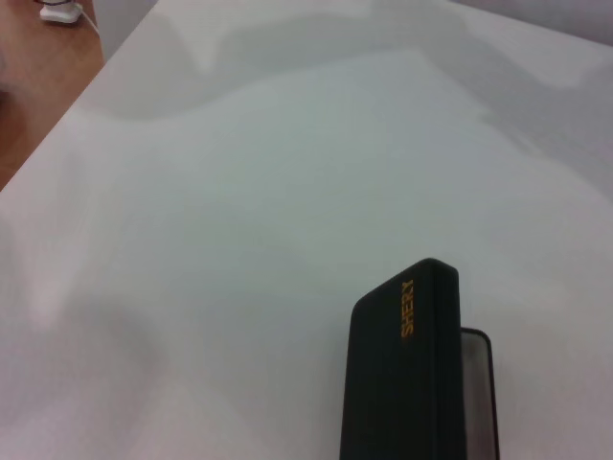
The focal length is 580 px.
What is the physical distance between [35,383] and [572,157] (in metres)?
0.41

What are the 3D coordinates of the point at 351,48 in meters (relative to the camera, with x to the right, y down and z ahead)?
(0.034, -0.161, 0.509)

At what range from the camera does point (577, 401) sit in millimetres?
338

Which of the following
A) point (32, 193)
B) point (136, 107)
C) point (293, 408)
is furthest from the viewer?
point (136, 107)

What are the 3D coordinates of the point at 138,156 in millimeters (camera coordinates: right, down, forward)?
(-118, -51, 396)

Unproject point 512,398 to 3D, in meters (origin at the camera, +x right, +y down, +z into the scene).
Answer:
(0.114, 0.095, 0.334)

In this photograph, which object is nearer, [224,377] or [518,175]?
[224,377]

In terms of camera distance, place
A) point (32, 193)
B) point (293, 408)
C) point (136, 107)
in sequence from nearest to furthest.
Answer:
point (293, 408) < point (32, 193) < point (136, 107)

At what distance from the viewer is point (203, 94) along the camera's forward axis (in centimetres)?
44.5

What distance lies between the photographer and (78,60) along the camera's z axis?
1739mm

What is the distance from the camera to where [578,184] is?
1.457ft

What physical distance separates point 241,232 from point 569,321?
21.5 cm

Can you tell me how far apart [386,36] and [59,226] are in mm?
328

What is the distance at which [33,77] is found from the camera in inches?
65.82

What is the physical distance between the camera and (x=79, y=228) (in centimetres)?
35.2

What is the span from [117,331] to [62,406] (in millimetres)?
46

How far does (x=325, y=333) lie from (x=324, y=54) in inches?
10.45

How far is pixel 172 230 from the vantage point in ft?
1.19

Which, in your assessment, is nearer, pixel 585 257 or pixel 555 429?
pixel 555 429

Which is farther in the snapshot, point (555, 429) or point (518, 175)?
point (518, 175)

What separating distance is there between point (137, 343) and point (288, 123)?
8.07 inches

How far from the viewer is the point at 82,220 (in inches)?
14.02

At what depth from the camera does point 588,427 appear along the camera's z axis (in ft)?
1.08
